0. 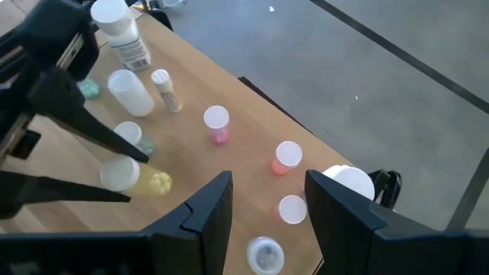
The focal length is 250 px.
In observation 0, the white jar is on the left.
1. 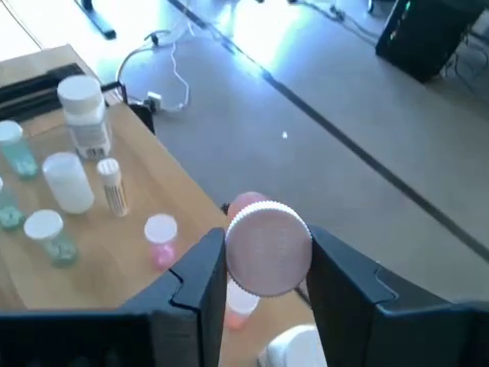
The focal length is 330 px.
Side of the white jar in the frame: left.
